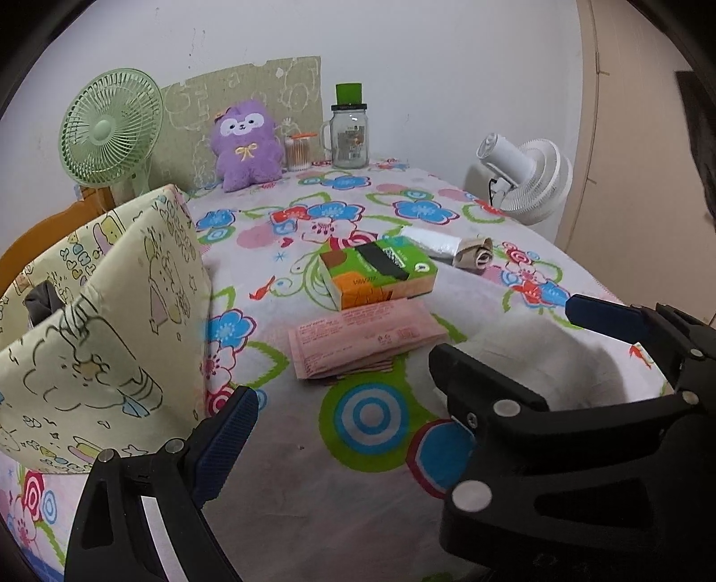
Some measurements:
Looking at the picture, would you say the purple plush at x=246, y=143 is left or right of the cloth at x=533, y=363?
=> Left
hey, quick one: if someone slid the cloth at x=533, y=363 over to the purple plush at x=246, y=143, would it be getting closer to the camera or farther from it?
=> Farther
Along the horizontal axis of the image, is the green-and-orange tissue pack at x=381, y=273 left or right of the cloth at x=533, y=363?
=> Left
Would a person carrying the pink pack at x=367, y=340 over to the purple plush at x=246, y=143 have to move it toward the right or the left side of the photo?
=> Left
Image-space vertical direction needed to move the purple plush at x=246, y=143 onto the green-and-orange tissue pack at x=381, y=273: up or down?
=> Down
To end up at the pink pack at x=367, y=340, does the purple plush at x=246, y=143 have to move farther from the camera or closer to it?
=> Closer
